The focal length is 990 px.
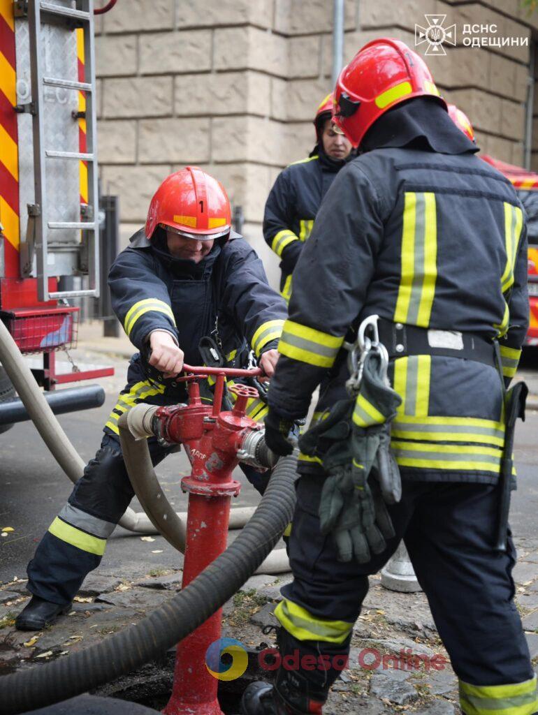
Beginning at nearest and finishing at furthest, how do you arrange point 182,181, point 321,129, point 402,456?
1. point 402,456
2. point 182,181
3. point 321,129

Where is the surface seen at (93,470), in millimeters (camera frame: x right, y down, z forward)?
(-609, 395, 3441)

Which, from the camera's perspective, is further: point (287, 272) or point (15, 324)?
point (287, 272)

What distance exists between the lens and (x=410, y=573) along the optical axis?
12.2 ft

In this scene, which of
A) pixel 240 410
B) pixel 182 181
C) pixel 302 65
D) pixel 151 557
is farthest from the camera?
pixel 302 65

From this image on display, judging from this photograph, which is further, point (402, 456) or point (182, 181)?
point (182, 181)

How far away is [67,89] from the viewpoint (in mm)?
4684

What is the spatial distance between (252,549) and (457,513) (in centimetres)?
51

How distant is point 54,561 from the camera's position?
3.40m

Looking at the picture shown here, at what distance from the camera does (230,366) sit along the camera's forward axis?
356cm

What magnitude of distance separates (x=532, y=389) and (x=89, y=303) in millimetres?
5601

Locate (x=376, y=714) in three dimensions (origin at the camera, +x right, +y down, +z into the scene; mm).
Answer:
(309, 1023, 2834)

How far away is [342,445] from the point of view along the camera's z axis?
2.29 m

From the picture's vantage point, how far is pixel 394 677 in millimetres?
3037

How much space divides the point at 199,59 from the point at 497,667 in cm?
1050

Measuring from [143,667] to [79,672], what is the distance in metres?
0.98

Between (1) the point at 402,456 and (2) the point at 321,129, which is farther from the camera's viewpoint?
(2) the point at 321,129

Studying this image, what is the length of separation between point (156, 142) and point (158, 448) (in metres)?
9.20

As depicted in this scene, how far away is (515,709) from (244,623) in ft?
4.28

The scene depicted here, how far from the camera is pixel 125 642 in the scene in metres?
2.28

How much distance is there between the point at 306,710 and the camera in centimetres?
239

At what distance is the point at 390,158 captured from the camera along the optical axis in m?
2.34

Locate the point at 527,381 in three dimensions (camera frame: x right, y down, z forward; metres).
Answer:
(2.37, 0.22, 9.09)
